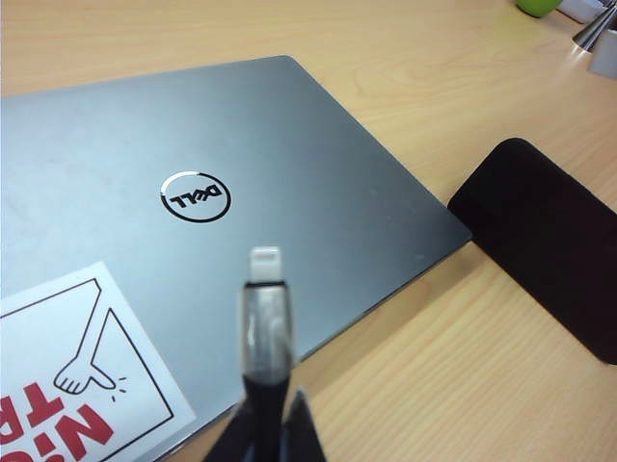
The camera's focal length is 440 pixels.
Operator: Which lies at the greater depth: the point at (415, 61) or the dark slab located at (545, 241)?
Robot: the point at (415, 61)
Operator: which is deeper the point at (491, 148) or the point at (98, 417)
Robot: the point at (491, 148)
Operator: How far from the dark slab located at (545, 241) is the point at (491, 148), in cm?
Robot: around 16.7 centimetres
